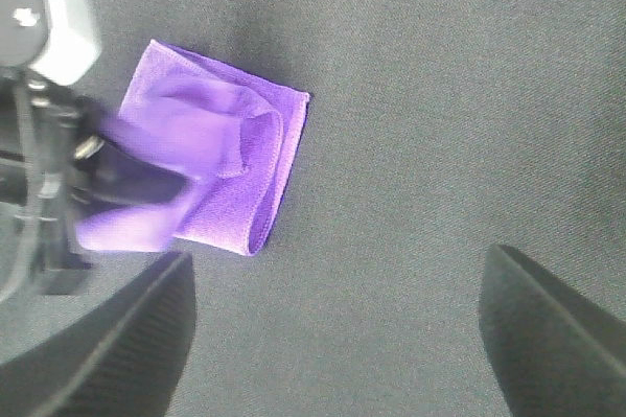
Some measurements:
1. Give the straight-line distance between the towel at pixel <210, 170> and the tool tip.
It measures 10.5 in.
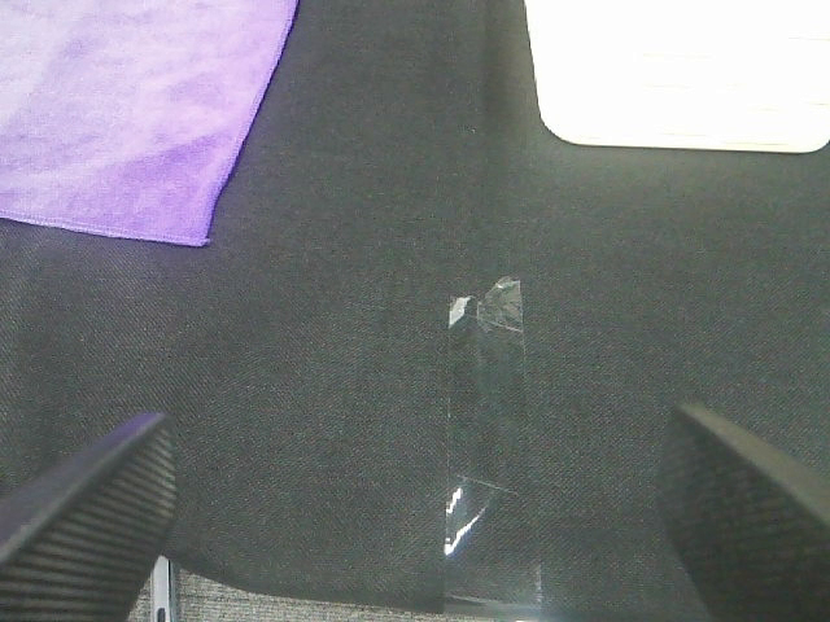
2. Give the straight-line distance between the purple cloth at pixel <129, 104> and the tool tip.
It measures 16.7 in.
